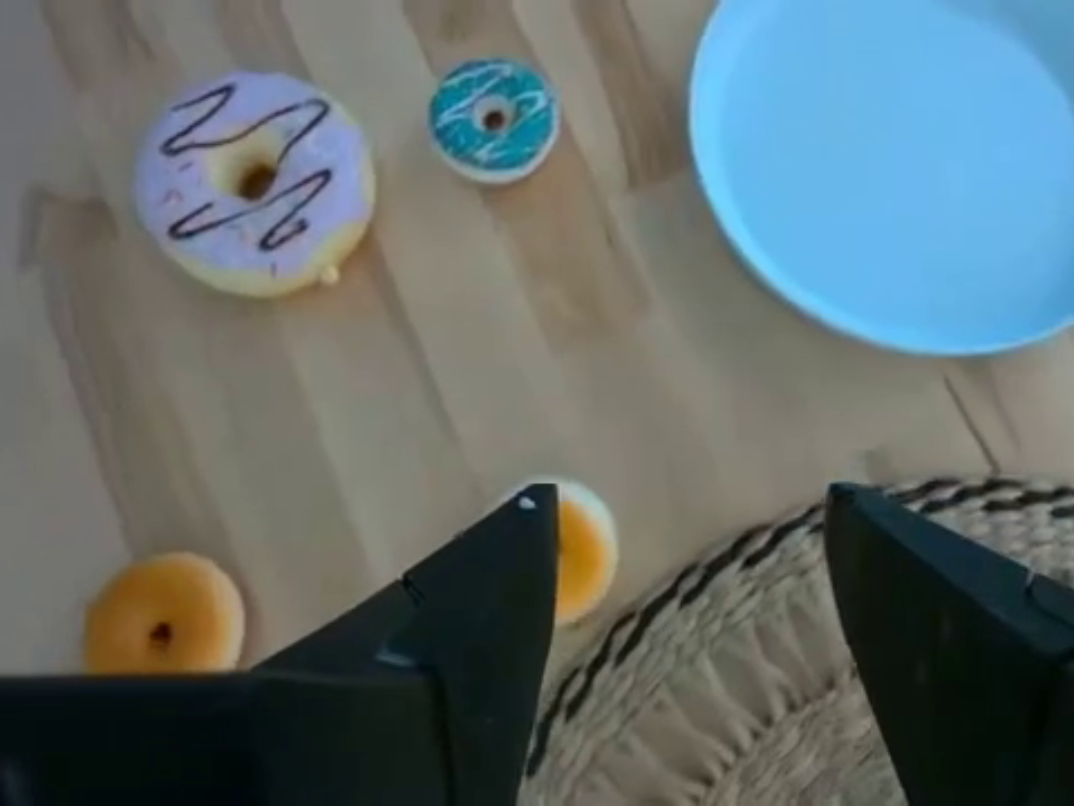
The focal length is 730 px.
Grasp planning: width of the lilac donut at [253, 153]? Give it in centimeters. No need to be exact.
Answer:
About 8 cm
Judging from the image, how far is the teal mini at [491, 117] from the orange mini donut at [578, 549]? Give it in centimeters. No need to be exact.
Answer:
About 16 cm
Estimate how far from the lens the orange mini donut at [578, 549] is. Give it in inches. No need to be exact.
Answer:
About 9 in
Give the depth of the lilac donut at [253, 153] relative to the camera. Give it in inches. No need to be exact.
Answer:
About 10 in
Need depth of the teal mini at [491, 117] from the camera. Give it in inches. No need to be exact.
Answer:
About 10 in
